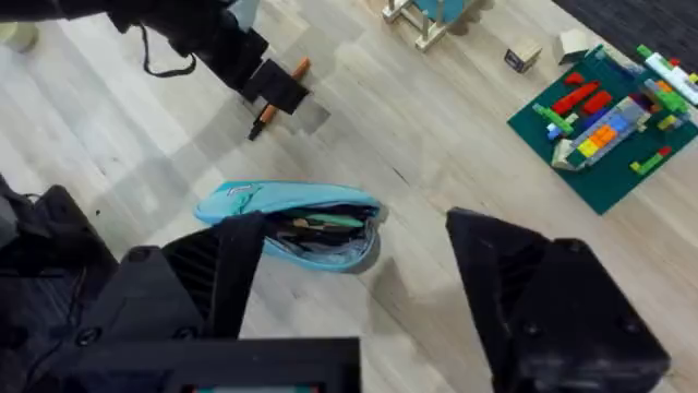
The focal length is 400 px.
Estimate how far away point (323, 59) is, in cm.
58.4
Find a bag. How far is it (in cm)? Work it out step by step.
Pixel: (323, 216)
Endpoints: (283, 257), (290, 181)
Size in pixels = sqrt((290 - 283)^2 + (257 - 181)^2) = 76 px
Actual size: about 9.5 cm
Distance = focal length * actual size / size in pixels = 400 * 9.5 / 76 = 50.0 cm
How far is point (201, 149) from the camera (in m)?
0.590
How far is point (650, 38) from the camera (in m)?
1.319
